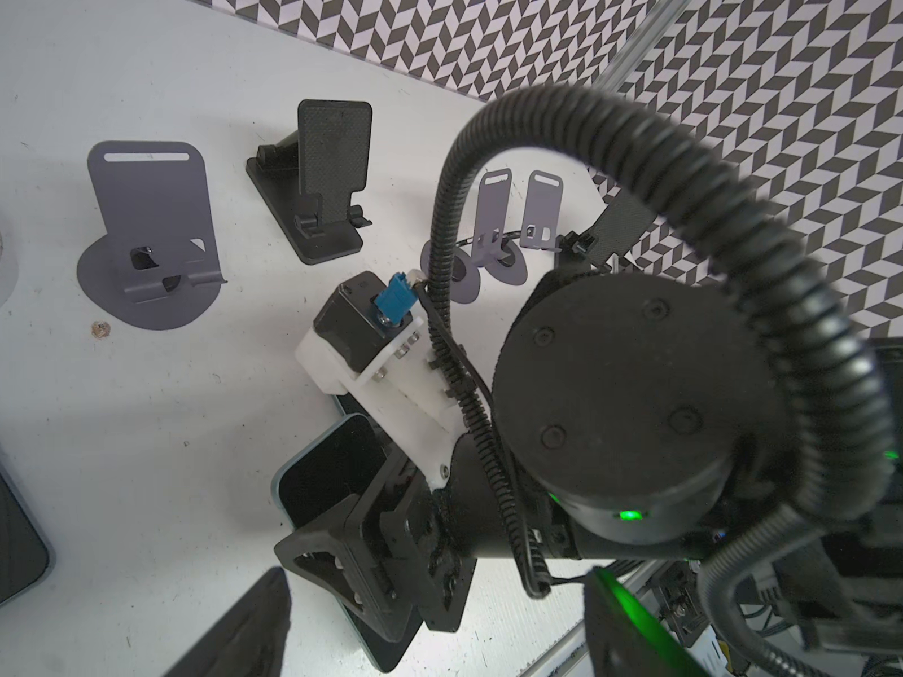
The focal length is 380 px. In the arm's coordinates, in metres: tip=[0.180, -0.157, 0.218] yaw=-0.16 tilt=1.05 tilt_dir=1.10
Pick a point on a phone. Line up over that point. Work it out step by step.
Phone: at (333, 469)
Spot straight below the gripper: (281, 593)
Gap right in the picture ~ 0.003 m
Gap up in the picture ~ 0.056 m
Picture right, in the arm's axes = (cos(yaw), sin(yaw)) = (cos(-0.16), sin(-0.16)) = (0.987, -0.159)
Picture up, in the arm's axes = (-sin(yaw), cos(yaw)) = (0.159, 0.987)
Move = gap right * picture right + gap up * picture up = 0.003 * (0.987, -0.159) + 0.056 * (0.159, 0.987) = (0.012, 0.055) m
New position = tip + move = (0.180, -0.157) + (0.012, 0.055) = (0.192, -0.102) m
Distance to move = sqrt(0.012**2 + 0.055**2) = 0.056 m
Lined up to begin with (within 0.02 m)? 0.056 >= 0.02, so no
